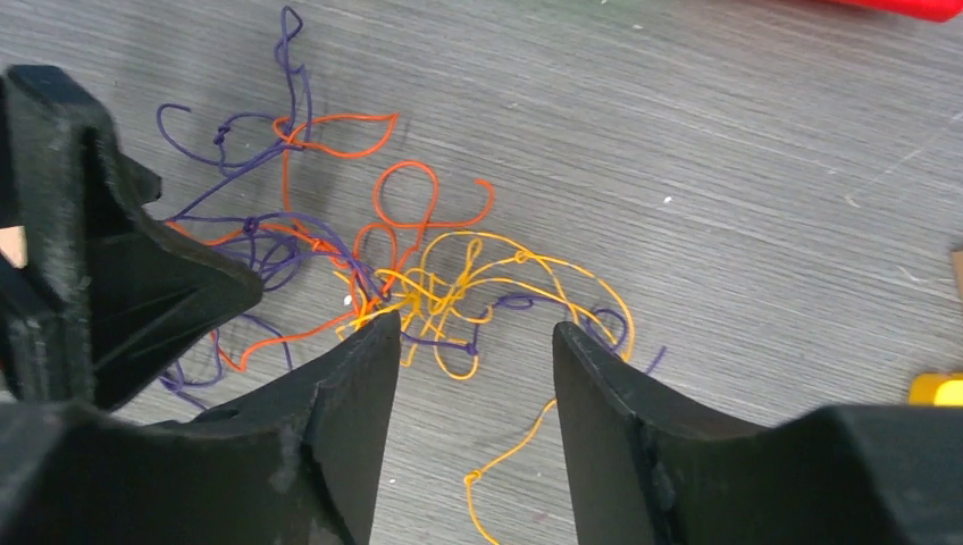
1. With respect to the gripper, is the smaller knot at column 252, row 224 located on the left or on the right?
left
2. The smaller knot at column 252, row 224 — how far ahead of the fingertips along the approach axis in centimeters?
10.0
